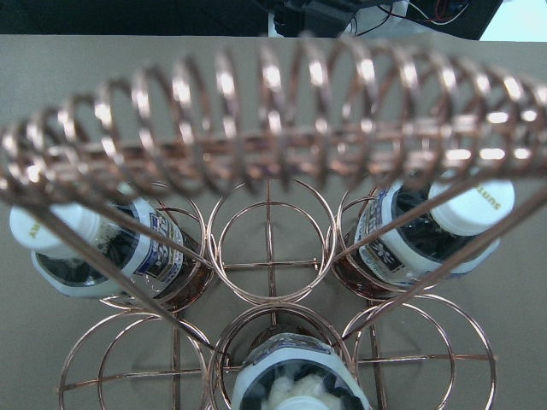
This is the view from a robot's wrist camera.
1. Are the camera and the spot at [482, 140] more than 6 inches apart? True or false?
False.
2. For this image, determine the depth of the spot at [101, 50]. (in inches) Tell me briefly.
The spot at [101, 50] is at a depth of 17.6 inches.
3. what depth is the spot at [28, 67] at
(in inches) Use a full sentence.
In camera coordinates, the spot at [28, 67] has a depth of 17.2 inches.
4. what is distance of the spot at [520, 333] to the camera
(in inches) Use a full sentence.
The camera's distance to the spot at [520, 333] comes out to 13.9 inches.
